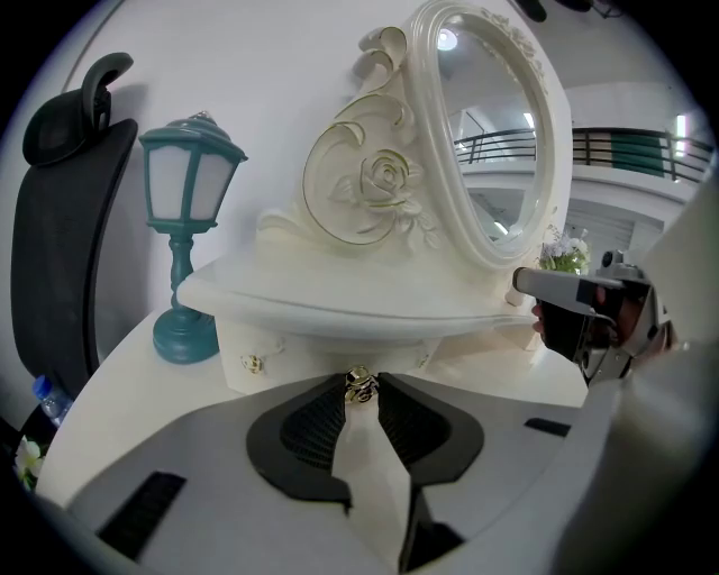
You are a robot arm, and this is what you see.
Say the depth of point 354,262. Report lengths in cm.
20.0cm.

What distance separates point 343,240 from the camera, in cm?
18.4cm.

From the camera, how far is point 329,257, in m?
0.189m.

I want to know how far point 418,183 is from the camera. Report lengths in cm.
18.7cm.

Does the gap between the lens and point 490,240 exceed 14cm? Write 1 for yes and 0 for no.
1

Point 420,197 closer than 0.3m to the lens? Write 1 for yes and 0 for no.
1

